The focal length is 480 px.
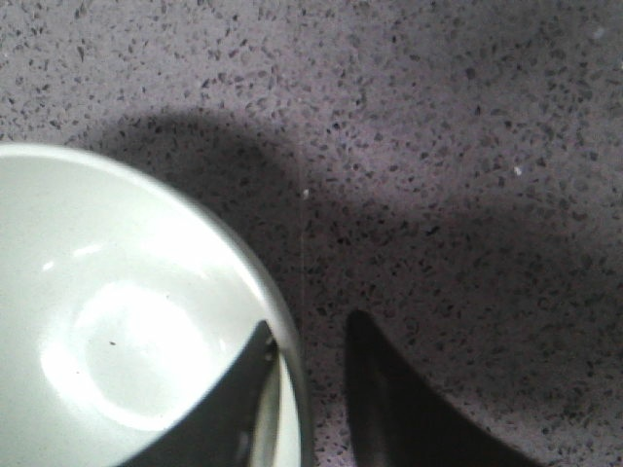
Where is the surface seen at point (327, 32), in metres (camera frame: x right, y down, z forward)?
(0.006, -0.059, 0.150)

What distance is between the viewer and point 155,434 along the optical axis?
0.550 feet

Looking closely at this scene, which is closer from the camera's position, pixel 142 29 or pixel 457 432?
pixel 457 432

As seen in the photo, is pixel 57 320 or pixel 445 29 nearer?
pixel 445 29

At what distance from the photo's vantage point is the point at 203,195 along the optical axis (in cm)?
16.0

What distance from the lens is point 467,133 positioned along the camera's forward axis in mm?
146

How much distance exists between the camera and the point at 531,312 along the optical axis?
5.77 inches

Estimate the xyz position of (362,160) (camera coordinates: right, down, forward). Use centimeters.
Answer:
(1.7, -2.0, 15.1)

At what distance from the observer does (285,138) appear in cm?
15.5

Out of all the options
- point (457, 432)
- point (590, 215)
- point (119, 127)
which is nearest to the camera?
point (457, 432)

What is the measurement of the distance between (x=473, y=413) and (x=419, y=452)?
0.102 m

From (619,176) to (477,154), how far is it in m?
0.040

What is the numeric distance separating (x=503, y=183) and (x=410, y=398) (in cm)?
9.0

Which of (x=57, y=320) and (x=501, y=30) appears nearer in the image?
(x=501, y=30)

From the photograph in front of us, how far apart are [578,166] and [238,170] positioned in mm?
104

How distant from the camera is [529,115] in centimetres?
14.3

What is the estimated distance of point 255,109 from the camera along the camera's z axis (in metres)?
0.156

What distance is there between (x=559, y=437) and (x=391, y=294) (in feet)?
0.217

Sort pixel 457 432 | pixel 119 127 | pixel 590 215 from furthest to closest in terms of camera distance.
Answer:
pixel 119 127 > pixel 590 215 > pixel 457 432

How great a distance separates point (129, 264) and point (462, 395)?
116 millimetres

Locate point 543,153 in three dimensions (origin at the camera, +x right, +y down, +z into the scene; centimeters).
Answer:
(7.0, -2.0, 14.3)

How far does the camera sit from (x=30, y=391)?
166 mm

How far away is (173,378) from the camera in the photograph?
0.166 meters
